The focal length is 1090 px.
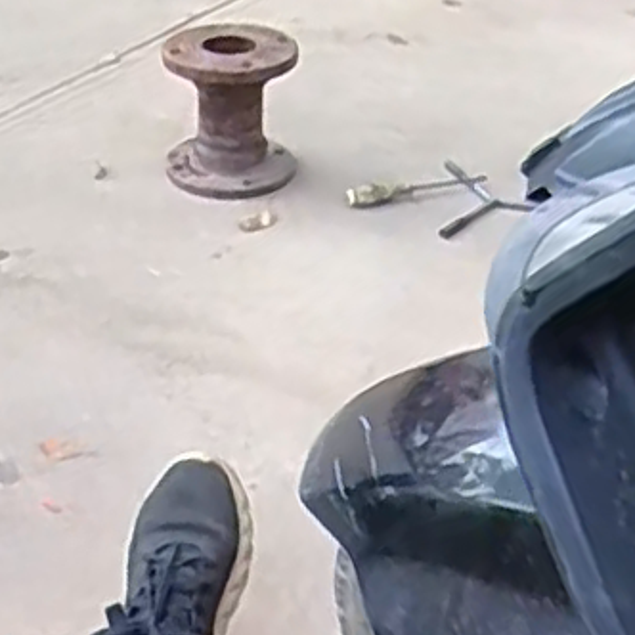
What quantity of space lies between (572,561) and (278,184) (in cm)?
127.8

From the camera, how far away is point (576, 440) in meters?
0.282

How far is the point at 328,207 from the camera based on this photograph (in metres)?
1.483

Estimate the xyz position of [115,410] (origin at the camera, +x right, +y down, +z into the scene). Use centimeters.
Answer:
(-21.1, 9.7, 113.5)

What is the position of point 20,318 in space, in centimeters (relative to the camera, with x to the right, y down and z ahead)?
(-35.4, 0.2, 127.7)

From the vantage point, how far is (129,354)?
1201 mm

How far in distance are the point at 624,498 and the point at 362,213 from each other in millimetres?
1190

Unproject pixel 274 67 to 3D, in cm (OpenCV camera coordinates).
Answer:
(-5.4, -31.6, 136.5)

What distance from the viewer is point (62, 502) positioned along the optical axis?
40.50 inches

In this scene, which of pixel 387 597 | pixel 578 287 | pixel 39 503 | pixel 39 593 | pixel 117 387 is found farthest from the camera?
pixel 117 387

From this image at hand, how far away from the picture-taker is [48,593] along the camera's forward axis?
0.911 meters

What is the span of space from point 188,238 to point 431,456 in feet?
2.758

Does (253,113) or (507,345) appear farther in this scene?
(253,113)

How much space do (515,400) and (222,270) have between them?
106.4 centimetres

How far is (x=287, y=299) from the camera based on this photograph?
50.65 inches

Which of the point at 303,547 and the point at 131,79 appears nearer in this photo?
the point at 303,547

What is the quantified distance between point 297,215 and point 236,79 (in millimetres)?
210

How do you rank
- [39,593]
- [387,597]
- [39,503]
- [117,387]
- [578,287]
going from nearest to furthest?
1. [578,287]
2. [387,597]
3. [39,593]
4. [39,503]
5. [117,387]

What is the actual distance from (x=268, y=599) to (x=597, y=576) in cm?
71.6

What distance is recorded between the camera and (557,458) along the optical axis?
28.1 centimetres

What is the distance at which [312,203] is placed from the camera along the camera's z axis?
1.501 m

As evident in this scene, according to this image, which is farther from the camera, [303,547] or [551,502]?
[303,547]

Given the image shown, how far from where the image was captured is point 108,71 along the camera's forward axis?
5.802 feet
